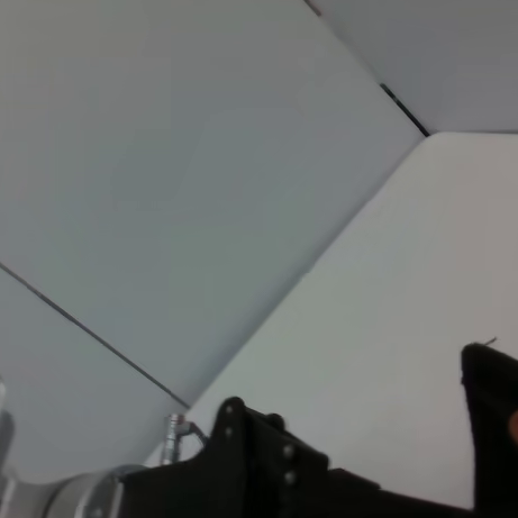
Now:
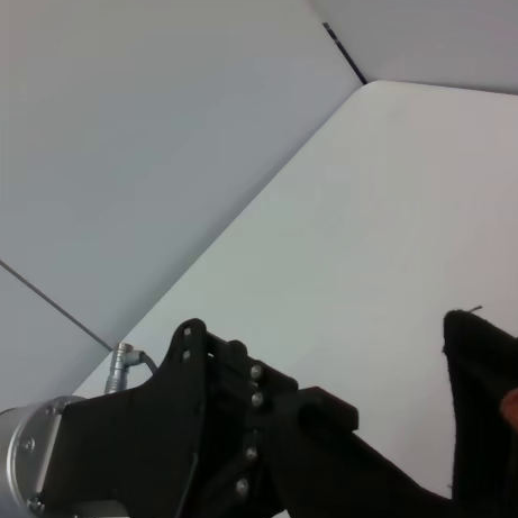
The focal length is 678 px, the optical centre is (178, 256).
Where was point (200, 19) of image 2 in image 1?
[259, 89]
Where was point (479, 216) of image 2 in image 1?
out of view
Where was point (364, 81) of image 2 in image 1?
[426, 134]
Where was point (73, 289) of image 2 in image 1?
[150, 348]
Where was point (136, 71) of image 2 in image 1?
[201, 140]
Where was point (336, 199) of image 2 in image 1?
[402, 250]
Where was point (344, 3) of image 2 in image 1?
[398, 63]
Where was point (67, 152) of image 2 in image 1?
[140, 219]
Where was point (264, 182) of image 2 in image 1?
[332, 237]
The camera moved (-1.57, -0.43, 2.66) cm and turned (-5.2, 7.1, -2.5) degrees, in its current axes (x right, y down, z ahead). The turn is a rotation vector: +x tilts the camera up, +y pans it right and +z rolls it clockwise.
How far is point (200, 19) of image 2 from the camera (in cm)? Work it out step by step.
Match in image 1: (259, 89)
Lens distortion: small
Corrected for the turn = (259, 89) rotated by (5.2, -7.1, 2.5) degrees = (184, 26)
Parallax in x = 184 − 200 = -16 px
Pixels from centre = 184 − 178 = 6 px
Depth = (focal length × move right − pixels from centre × move ahead) ÷ parallax = (678 × (-1.57) − 6 × 2.66) ÷ (-16) = (-1064.46 − 15.96) ÷ (-16) = -1080.42 ÷ (-16) = 67.5 cm
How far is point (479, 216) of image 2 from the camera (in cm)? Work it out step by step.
Match in image 1: out of view, so can't triangulate
Estimated depth ≈ 50.1 cm
